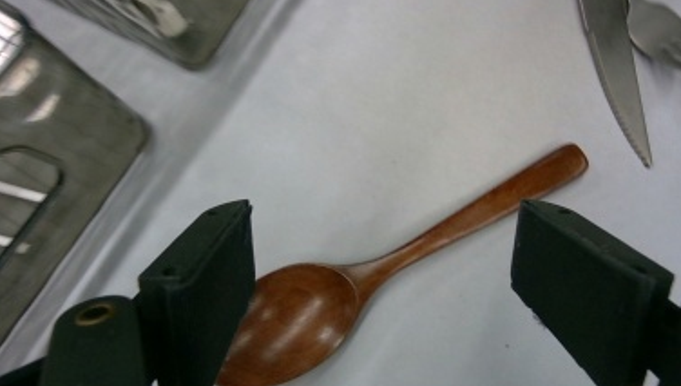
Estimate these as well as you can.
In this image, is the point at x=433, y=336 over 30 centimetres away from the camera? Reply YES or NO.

NO.

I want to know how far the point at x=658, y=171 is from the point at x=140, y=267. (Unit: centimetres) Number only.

24.0

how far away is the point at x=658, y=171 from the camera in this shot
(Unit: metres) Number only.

0.175

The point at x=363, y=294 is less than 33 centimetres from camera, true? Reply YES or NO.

YES.

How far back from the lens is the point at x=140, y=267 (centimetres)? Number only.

17.8

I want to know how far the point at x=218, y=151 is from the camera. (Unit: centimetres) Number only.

18.8

